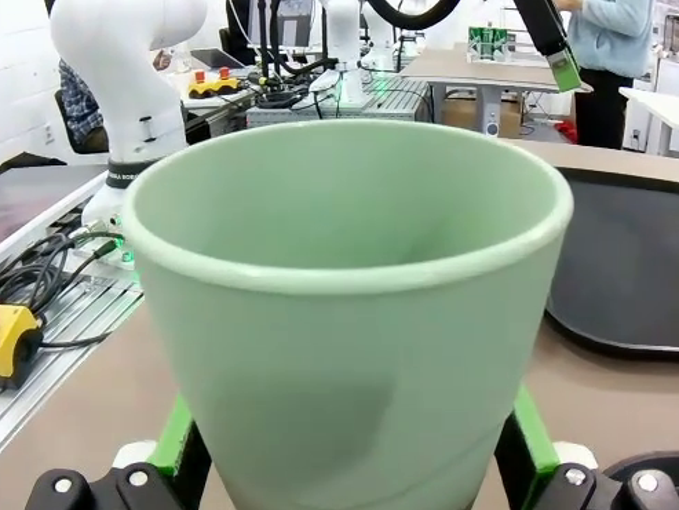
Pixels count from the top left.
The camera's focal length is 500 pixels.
Please tell me the depth of the tumbler at (349, 319) as seen from the camera. (Unit: cm) Leave out the unit.
5.8

Given 800 centimetres, is the surface at (511, 117) nearer the camera than that? (Y/N)
Y

What's the range from the camera to the surface at (543, 115)? (Unit: cm) Leave out the unit.
413.9

Quick one: depth of the surface at (108, 507)? (Unit: cm) Leave out the unit.
8.3

For this photo, is the surface at (656, 452) or the surface at (33, 133) closer to the camera?
surface at (656, 452)

What distance is the surface at (272, 410) from the camera at? (Unit: cm) Leave out the unit.
6.9

Find the distance between the surface at (424, 166) and the camera. (Unit: cm) Leave out the unit.
11.8

